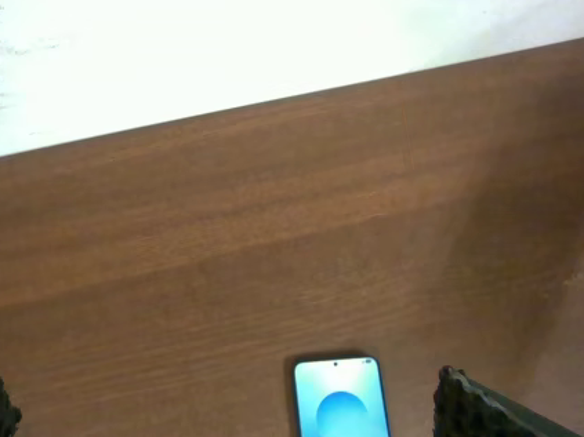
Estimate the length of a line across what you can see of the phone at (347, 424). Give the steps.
Actual size ≈ 7.3 cm
Edges: (300, 429), (387, 421)
Apparent size = √((387 - 300)² + (429 - 421)²) = 87 px
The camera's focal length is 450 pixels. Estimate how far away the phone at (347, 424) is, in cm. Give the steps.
Distance from the camera = focal length × actual size / apparent size = 450 × 7.3 / 87 = 37.8 cm
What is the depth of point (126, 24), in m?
0.326
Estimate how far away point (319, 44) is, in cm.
40.2
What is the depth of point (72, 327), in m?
0.397
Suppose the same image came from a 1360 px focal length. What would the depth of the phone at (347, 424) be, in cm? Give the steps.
Distance from the camera = focal length × actual size / apparent size = 1360 × 7.3 / 87 = 114.1 cm
